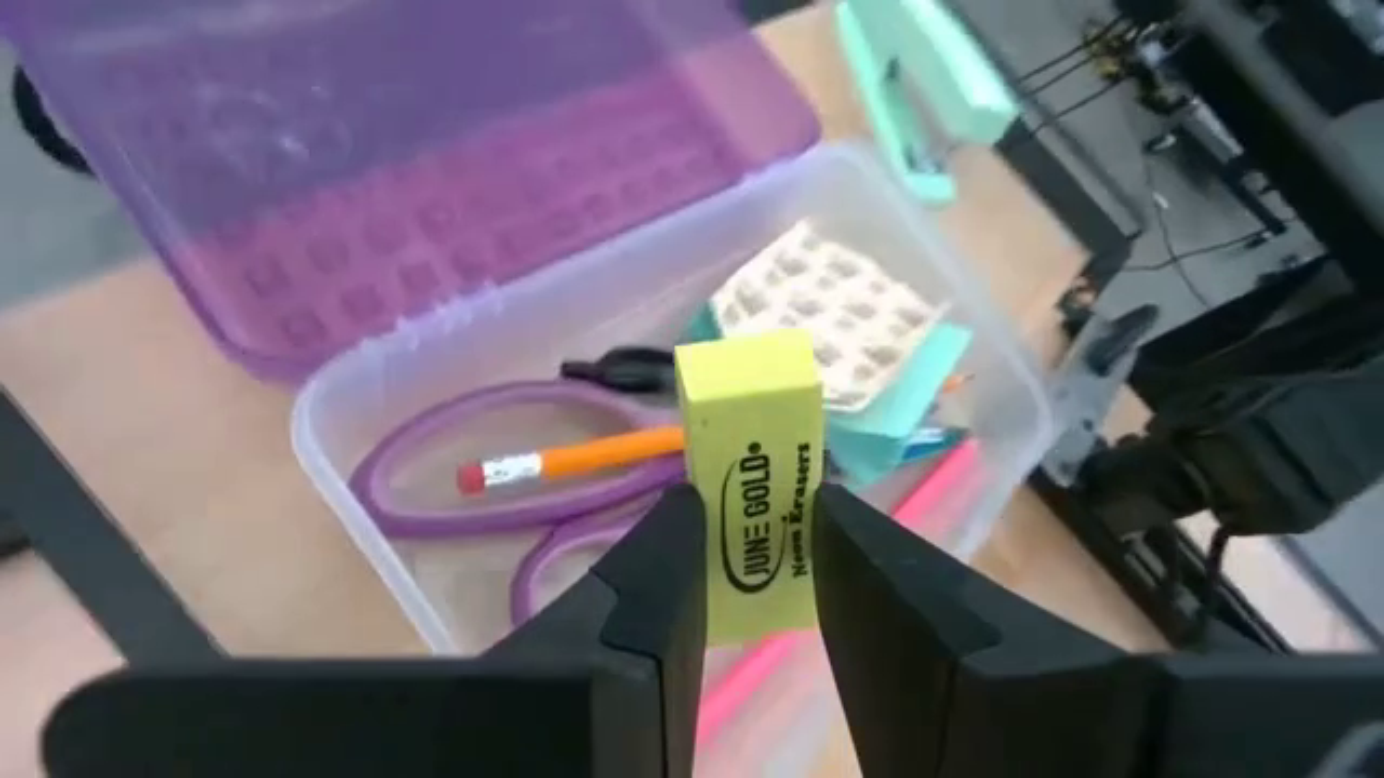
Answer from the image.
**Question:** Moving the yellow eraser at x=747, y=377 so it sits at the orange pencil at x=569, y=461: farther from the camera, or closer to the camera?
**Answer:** Farther

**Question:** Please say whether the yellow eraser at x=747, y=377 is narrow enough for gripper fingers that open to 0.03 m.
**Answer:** Yes

